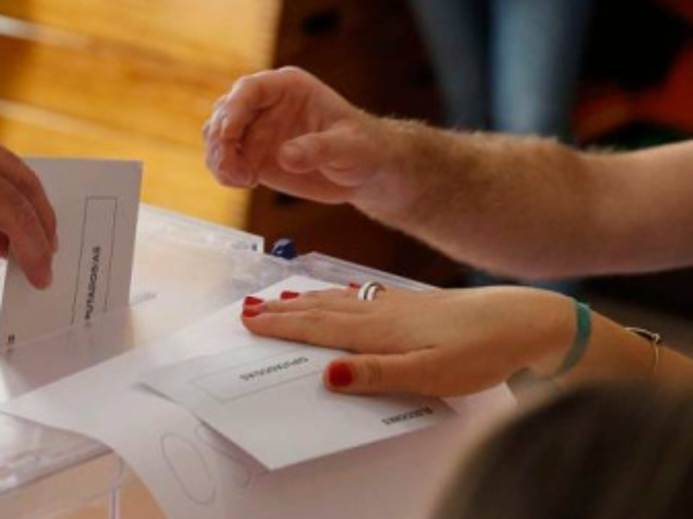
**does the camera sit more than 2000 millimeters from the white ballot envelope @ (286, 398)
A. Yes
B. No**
B

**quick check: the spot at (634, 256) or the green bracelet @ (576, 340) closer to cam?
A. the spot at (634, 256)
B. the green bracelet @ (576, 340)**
B

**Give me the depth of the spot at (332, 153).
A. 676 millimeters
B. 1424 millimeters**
B

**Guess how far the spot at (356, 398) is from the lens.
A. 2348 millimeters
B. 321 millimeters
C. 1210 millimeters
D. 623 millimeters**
C

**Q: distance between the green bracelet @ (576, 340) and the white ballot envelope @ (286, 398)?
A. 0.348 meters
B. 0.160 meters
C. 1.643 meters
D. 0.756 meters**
B

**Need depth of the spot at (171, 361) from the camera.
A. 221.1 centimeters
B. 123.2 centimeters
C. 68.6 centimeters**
B

